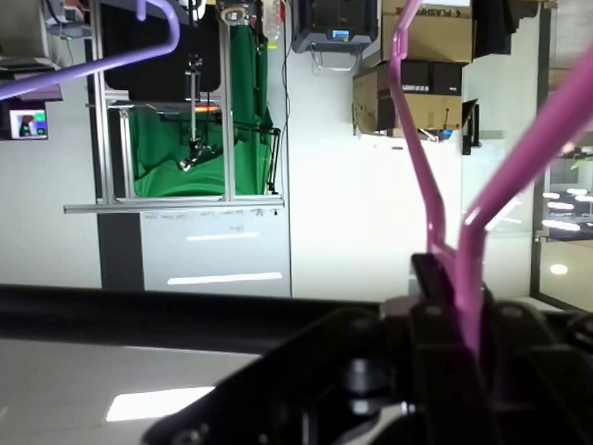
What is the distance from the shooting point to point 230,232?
424.7cm

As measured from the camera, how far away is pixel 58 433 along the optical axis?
272.3cm

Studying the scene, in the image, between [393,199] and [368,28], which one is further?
[393,199]

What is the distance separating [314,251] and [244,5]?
286.9cm

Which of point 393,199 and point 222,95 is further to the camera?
point 393,199

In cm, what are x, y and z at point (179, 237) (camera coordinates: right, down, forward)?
(-90.6, 12.3, 422.6)

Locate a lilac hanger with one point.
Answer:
[62, 75]

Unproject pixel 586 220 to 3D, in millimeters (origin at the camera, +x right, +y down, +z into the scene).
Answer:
(2411, -16, 4131)

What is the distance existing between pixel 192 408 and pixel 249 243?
4.195 m

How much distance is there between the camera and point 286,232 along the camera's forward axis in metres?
4.282

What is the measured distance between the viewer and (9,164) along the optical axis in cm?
403.4

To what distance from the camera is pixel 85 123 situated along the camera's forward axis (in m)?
3.992

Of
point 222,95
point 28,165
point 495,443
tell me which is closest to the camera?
point 495,443

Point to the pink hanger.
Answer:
(421, 158)

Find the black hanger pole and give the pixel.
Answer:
(105, 321)

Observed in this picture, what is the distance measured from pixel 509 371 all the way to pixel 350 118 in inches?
165.53

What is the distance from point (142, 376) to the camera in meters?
3.322

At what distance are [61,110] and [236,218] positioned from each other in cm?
145.3

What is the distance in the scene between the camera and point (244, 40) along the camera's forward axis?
3.716 metres

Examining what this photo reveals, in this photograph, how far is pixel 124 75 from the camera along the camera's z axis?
8.277 ft
